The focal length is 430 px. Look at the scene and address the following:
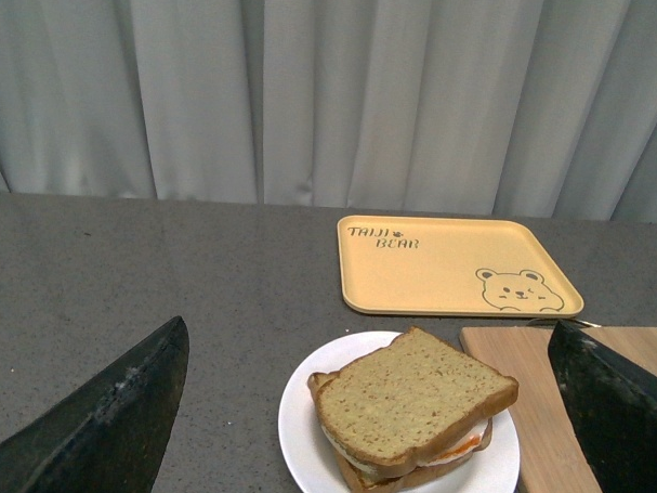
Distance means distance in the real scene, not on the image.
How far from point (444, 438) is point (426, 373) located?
0.063 m

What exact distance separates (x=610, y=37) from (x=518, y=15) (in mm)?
141

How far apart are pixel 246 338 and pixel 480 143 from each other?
47.8 centimetres

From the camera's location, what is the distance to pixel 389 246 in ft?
2.142

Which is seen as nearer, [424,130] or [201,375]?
[201,375]

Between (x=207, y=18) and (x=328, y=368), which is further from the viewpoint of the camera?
(x=207, y=18)

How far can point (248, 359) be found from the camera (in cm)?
44.8

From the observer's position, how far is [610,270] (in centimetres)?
64.2

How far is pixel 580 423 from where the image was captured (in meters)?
0.087

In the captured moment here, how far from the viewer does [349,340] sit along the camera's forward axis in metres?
0.428

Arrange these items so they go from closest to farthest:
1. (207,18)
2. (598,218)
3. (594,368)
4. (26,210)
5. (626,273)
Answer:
(594,368) → (207,18) → (626,273) → (26,210) → (598,218)

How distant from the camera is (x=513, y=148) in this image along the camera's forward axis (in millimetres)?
724

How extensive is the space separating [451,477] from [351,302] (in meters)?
0.229

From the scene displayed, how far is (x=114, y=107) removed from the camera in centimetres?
66.3

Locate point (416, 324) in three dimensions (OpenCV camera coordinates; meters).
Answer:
(0.104, 0.093, 0.514)

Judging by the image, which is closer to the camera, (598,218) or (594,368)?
(594,368)

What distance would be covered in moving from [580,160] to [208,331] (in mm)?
661

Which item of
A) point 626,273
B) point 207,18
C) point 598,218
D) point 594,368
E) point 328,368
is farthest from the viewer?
point 598,218

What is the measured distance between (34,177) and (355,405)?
2.316 feet

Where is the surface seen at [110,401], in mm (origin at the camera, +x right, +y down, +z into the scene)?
(-35, 25, 69)

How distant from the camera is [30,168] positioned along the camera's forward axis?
2.381 feet

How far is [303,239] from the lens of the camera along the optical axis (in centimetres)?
65.9

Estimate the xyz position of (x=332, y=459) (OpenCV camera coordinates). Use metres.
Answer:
(0.003, 0.171, 0.341)
